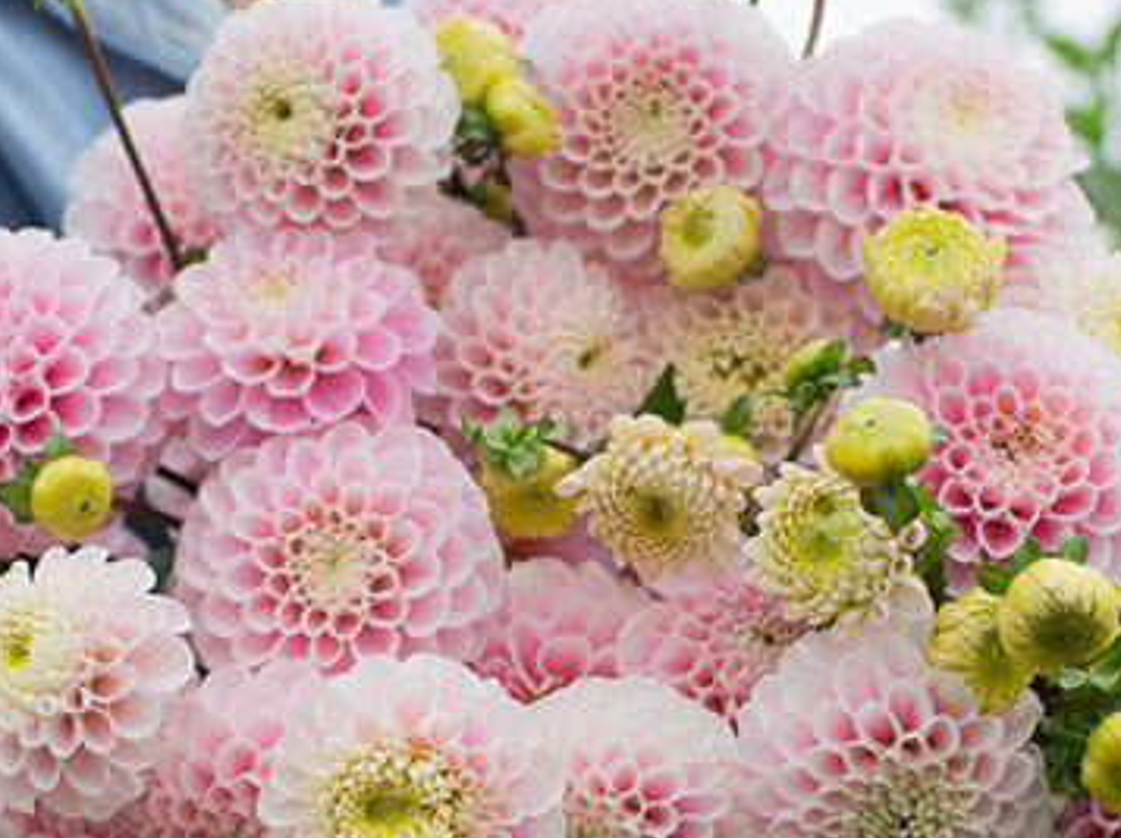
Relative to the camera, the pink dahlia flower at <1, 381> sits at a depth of 39.6 in.
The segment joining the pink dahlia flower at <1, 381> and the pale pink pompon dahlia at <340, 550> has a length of 3.7 in.
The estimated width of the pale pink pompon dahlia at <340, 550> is 3.1 in.
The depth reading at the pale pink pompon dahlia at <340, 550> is 39.1 in.
